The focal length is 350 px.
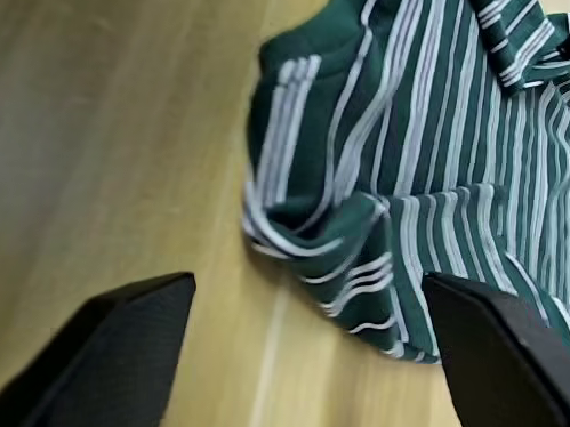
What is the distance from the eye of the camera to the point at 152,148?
118 mm

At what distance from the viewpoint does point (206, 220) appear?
0.12 meters

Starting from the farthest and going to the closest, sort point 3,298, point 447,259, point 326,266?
1. point 447,259
2. point 326,266
3. point 3,298

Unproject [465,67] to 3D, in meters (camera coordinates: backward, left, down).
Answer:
(-0.231, -0.112, -0.090)

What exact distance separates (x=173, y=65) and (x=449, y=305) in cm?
11.6

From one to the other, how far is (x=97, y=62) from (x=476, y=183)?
20.9 centimetres

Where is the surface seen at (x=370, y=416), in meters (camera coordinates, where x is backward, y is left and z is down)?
(-0.151, -0.039, 0.093)

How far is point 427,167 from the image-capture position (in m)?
0.19

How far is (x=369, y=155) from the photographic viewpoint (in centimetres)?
16.4

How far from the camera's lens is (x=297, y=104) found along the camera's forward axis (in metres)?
0.14

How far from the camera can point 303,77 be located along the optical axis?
14.2cm

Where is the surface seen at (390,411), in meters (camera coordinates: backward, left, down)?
(-0.157, -0.050, 0.095)

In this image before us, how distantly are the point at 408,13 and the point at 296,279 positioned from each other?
0.15m

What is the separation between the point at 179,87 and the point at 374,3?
0.11m

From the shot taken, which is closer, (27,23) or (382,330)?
(27,23)

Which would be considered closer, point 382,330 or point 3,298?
point 3,298

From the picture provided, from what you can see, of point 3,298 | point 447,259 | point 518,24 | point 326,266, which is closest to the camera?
point 3,298

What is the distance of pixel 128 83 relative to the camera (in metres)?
0.12

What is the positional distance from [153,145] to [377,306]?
110 millimetres

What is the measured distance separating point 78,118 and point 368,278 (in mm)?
119

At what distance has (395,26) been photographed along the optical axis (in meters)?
0.19

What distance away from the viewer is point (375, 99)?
16.7 cm
